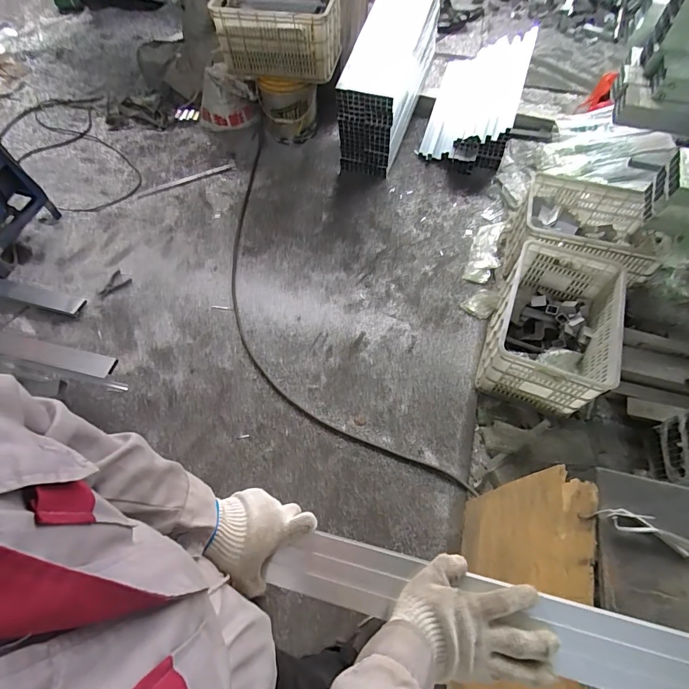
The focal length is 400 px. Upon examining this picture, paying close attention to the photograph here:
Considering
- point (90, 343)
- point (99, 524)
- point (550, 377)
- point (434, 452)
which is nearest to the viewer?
point (99, 524)

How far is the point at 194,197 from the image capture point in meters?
1.942

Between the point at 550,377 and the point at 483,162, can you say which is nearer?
the point at 550,377

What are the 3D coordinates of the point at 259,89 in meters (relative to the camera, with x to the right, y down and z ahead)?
(-0.401, -1.203, 1.872)

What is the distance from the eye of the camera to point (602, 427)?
1372 millimetres

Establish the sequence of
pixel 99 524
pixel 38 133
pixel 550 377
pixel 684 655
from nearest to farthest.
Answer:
1. pixel 99 524
2. pixel 684 655
3. pixel 550 377
4. pixel 38 133

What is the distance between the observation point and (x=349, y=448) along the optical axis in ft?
4.545

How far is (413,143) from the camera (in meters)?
2.034

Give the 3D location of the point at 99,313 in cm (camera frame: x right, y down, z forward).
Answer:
(-101.5, -13.0, 164.8)

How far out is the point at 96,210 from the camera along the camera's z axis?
6.215 ft

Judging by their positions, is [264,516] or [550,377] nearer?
[264,516]

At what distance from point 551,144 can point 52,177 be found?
2568mm

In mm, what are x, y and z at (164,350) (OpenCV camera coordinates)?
(-712, 24, 1568)

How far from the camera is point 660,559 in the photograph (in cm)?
54.7

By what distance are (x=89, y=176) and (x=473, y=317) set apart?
78.67 inches

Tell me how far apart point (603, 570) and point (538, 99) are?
8.009 feet

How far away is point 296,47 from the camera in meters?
1.620

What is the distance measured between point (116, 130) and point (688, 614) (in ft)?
9.073

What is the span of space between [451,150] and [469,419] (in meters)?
1.280

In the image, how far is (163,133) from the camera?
214.0 cm

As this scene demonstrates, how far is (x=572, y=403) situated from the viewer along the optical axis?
1.285m

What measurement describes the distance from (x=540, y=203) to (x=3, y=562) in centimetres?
185.7
